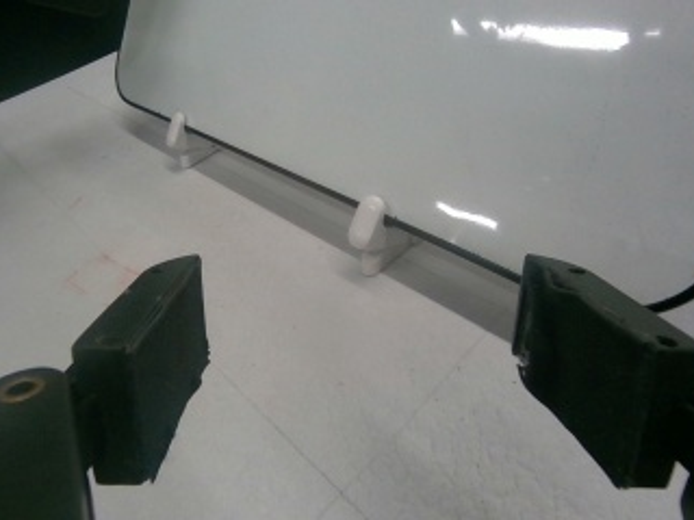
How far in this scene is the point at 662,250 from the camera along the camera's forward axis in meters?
0.14

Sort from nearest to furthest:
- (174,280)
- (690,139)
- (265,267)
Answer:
(174,280) → (690,139) → (265,267)

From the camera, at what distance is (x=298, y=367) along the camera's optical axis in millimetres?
186

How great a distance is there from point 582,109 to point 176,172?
0.25 m

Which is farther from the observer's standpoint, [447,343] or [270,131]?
[270,131]

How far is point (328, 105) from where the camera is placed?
219mm

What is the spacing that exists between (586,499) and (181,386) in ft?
0.40

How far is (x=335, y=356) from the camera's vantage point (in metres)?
0.19

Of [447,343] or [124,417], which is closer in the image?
[124,417]

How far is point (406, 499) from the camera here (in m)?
0.15

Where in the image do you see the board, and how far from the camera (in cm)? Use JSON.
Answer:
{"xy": [510, 109], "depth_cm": 16.7}

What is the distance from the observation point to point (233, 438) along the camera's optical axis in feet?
0.55

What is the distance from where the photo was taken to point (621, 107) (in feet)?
0.48

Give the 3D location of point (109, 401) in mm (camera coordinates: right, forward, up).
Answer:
(-34, 66, -21)

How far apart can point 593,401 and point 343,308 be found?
13.0 cm

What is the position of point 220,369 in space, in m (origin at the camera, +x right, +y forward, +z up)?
(-0.052, 0.191, -0.045)

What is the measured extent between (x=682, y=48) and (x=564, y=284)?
97 millimetres

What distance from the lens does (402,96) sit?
0.635 feet
